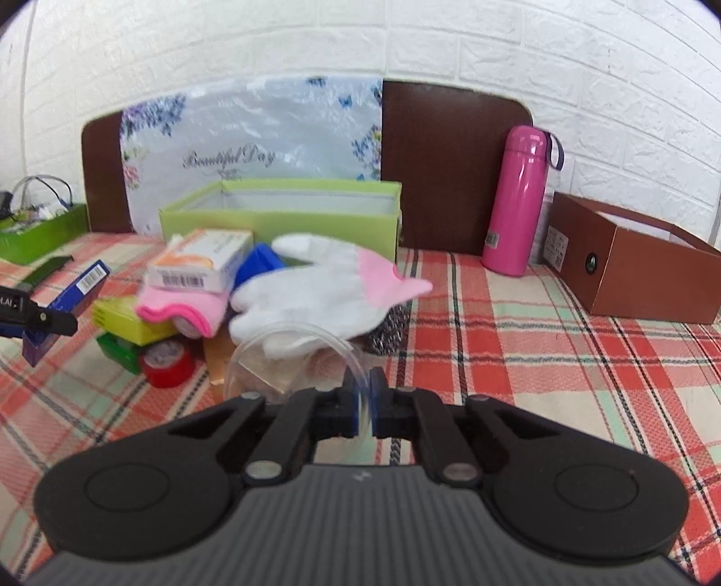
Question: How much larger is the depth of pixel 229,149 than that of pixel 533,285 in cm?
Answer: 7.4 cm

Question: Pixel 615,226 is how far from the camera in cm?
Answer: 27.2 cm

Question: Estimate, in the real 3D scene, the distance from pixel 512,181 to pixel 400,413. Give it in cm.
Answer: 37.3 cm

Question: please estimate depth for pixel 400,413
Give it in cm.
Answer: 9.5 cm

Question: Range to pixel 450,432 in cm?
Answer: 7.3 cm

